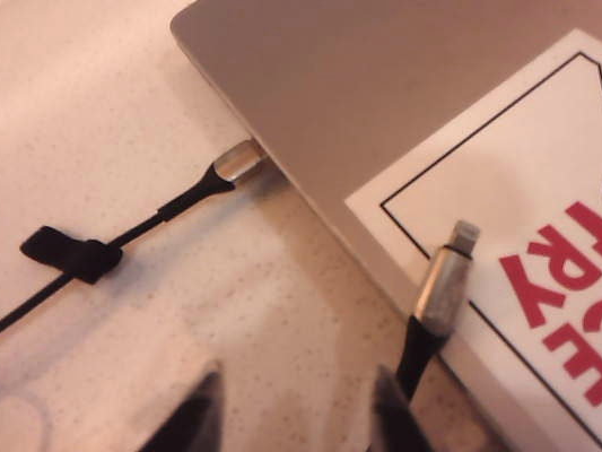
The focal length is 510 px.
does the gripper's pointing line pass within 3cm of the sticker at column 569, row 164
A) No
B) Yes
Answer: A
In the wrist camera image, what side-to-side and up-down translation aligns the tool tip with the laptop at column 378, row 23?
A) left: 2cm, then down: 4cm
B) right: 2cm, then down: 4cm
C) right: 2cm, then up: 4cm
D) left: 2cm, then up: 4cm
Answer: C
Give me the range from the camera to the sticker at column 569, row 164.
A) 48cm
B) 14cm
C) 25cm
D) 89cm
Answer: B
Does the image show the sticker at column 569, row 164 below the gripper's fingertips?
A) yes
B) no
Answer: B
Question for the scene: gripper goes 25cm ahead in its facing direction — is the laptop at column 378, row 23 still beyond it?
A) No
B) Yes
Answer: A
